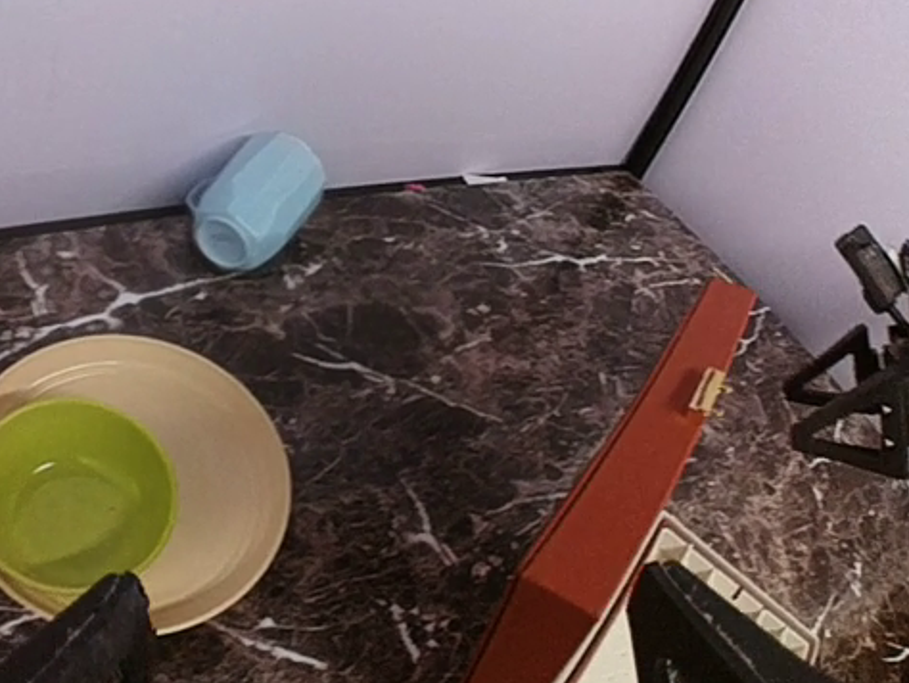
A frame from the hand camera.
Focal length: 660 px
### In the picture, does the pale blue mug sit to the left or to the right of the jaws of the gripper?
left

### Would moving right or moving left take the gripper toward the tan plate at pixel column 213, row 430?
left

### Would the lime green bowl at pixel column 69, row 480 remain out of reach after the fingertips travel 10 centimeters straight toward it? Return a boolean.
true

### To get the pale blue mug to the lime green bowl at pixel column 69, row 480, which way does it have to go in the frame: down or up?
down

### Seen from the camera, does the pale blue mug appear farther or closer than the lime green bowl at pixel column 69, row 480?
farther

### Tell me whether the tan plate at pixel column 213, row 430 needs to go down or up in the image to reach the pale blue mug.
up

